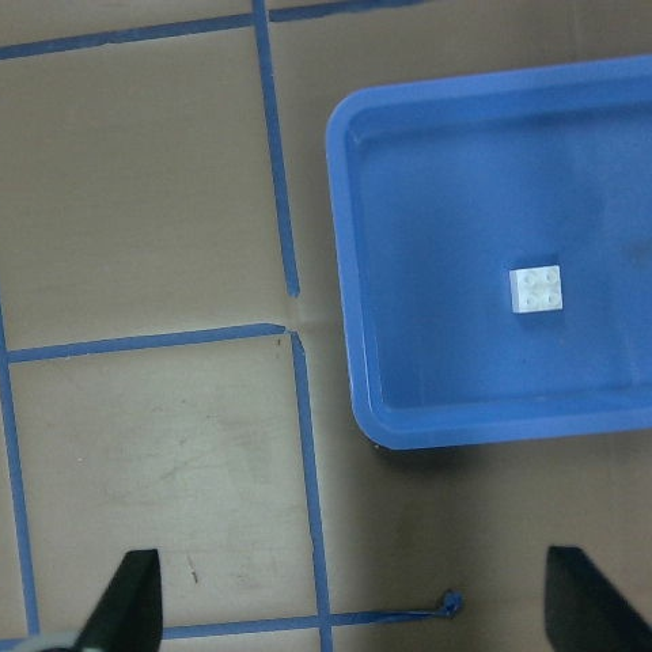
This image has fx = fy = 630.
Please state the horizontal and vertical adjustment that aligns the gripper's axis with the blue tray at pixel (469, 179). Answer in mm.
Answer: right: 110 mm, up: 135 mm
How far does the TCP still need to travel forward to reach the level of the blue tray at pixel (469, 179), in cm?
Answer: 34.7 cm
